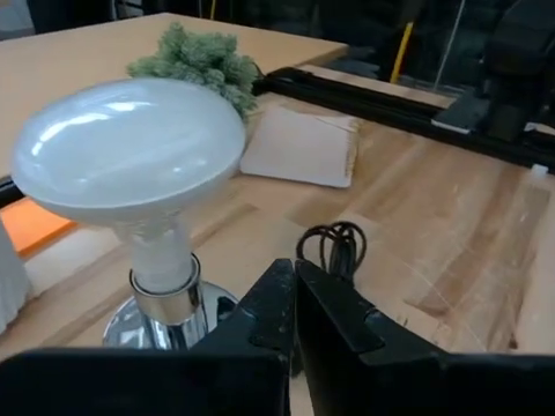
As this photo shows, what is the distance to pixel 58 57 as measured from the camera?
2.687ft

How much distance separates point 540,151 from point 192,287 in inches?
18.64

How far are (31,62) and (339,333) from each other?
0.96 meters

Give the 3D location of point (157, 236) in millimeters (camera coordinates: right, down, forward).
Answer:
(-52, 12, 160)

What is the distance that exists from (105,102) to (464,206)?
0.37 m

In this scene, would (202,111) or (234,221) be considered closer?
(202,111)

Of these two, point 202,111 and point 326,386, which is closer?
point 326,386

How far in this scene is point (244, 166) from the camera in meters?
0.44

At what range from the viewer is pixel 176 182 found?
140 mm

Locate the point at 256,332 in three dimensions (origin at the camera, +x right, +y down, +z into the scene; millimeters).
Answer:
(-4, 21, 63)

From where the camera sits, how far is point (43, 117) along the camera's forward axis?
15.1 centimetres

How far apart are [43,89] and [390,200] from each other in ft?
2.07

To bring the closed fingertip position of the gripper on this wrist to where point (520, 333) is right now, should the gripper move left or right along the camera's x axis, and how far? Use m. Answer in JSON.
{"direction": "right", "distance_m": 0.174}

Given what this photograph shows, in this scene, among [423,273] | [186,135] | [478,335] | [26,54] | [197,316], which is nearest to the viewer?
[186,135]

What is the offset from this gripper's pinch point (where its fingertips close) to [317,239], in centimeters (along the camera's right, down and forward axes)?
(3.5, 0.9, 24.2)

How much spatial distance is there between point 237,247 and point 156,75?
0.21 metres

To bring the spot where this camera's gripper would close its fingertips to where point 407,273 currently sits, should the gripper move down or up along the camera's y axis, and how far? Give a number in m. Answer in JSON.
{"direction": "down", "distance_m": 0.035}

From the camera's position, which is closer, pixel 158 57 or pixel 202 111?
pixel 202 111

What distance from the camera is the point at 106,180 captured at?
0.439 ft

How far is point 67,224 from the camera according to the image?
0.34m

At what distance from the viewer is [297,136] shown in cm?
50.3

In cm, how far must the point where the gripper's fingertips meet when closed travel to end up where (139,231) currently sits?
7.3

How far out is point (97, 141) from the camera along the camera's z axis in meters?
0.14

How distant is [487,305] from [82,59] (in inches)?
34.84

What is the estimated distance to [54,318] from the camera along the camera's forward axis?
26.5 centimetres

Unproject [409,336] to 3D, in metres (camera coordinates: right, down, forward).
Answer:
(0.022, 0.022, 0.064)

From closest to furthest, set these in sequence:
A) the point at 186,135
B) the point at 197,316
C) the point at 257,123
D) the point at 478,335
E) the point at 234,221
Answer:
1. the point at 186,135
2. the point at 197,316
3. the point at 478,335
4. the point at 234,221
5. the point at 257,123
